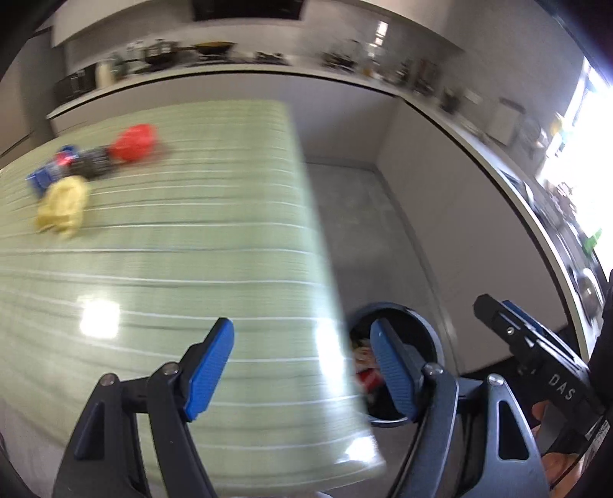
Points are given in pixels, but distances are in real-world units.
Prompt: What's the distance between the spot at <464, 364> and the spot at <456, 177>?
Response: 1.027 m

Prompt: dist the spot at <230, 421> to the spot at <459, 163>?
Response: 1.383 m

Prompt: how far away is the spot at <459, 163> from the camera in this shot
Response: 0.957 m

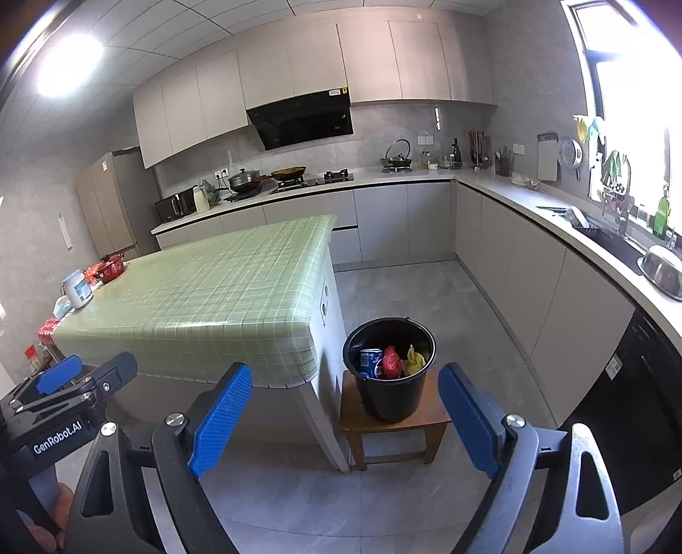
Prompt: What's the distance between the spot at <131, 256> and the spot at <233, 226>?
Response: 1.268 m

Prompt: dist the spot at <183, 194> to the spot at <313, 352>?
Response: 2.480 m

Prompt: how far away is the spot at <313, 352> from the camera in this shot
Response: 0.529 m

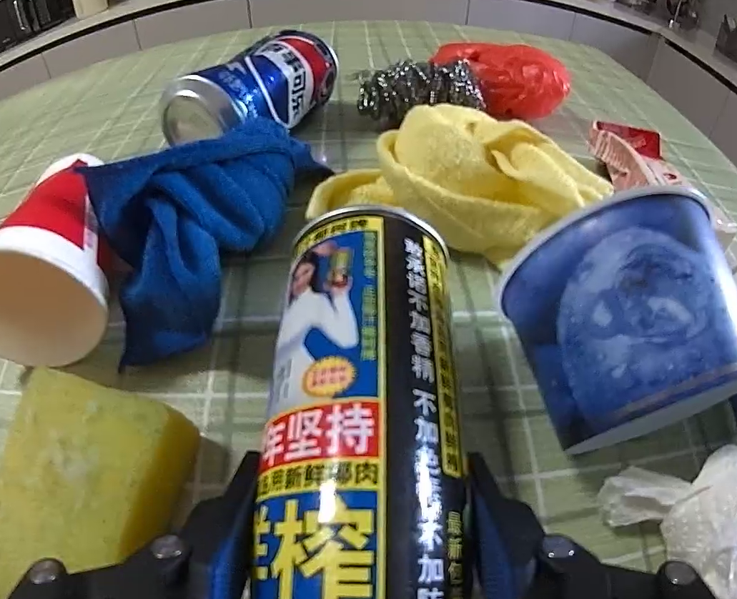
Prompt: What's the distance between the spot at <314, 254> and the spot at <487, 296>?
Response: 0.084 m

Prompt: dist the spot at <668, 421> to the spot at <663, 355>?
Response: 0.025 m

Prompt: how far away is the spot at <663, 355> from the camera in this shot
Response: 0.082 m

